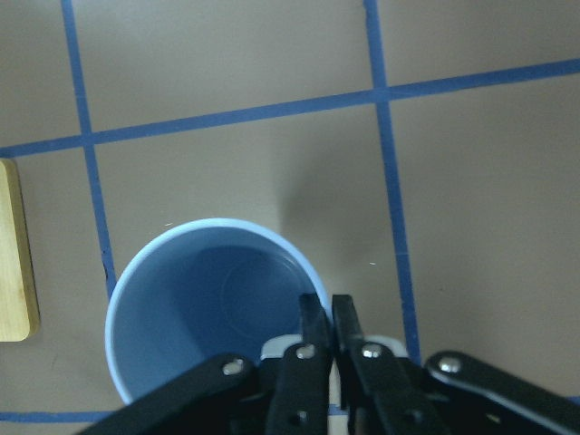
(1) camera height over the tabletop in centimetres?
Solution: It's 31.8 cm up.
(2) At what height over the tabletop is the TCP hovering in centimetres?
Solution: I'd estimate 16.4 cm.
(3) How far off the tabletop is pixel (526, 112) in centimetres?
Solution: Its height is 0.0 cm.
